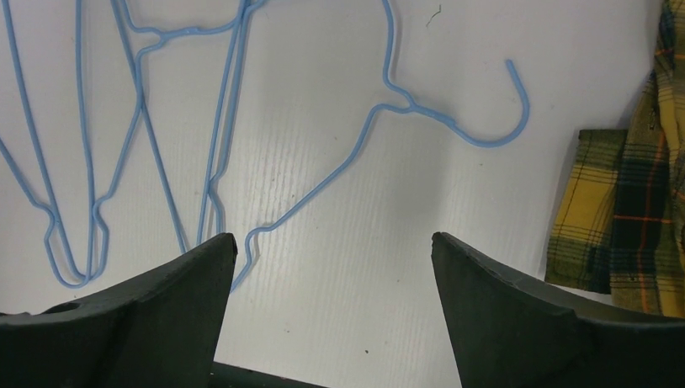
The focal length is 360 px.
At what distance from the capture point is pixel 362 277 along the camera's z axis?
11.55 inches

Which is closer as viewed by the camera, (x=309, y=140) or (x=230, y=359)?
(x=309, y=140)

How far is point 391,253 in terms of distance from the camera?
0.29 m

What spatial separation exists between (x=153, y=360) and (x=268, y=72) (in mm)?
243

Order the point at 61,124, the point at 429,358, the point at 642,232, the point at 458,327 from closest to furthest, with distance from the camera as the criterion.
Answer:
the point at 458,327
the point at 642,232
the point at 429,358
the point at 61,124

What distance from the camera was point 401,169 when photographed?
0.28 meters

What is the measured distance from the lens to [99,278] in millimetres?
330

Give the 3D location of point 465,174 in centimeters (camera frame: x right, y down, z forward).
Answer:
(9.1, -1.4, 27.2)

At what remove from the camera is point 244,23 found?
0.28 m

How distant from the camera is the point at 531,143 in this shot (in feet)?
0.86

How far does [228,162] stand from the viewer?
0.30 meters

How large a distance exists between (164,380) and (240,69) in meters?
0.25

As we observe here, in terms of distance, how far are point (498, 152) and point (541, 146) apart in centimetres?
2.9

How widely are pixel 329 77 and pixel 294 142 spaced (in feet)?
0.19

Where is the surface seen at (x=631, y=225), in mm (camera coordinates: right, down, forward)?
(190, 21, 241)

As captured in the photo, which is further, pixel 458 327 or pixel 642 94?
pixel 642 94

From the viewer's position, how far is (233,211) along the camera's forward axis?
0.994 feet

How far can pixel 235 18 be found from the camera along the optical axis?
0.930 ft

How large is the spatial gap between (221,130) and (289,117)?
58 millimetres

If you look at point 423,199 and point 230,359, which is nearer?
point 423,199

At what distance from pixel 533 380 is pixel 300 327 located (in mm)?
256

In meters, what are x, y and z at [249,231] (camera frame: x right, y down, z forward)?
(-0.078, 0.031, 0.303)

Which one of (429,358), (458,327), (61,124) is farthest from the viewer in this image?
(61,124)
